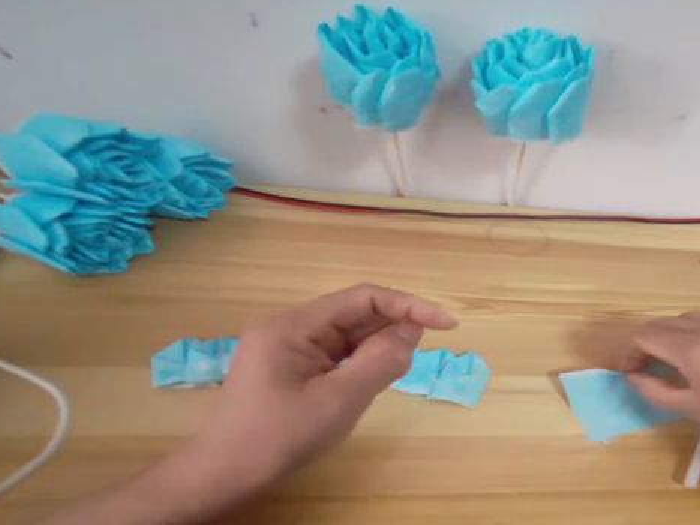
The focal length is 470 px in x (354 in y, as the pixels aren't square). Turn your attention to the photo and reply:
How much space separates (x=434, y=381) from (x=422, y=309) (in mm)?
104

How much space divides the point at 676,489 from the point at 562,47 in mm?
337

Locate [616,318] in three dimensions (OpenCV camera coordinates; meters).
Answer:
(0.192, 0.048, 0.310)

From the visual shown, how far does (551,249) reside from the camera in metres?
0.367

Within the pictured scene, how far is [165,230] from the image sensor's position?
0.406m

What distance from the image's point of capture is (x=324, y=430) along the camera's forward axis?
0.552ft

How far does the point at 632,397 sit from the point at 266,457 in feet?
0.726

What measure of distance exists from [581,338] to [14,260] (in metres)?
0.384

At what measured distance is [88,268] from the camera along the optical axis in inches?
13.87

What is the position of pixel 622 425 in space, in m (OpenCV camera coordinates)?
(0.166, 0.130, 0.244)

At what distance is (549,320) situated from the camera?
314 mm

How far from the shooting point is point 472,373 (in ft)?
0.906

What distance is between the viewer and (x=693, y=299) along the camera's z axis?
323mm

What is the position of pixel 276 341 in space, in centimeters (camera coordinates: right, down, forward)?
(-2.6, 3.8, 18.1)

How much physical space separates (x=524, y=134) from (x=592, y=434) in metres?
0.245

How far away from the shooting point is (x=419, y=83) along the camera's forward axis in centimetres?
28.9

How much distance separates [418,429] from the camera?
266mm

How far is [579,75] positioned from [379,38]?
0.108 meters
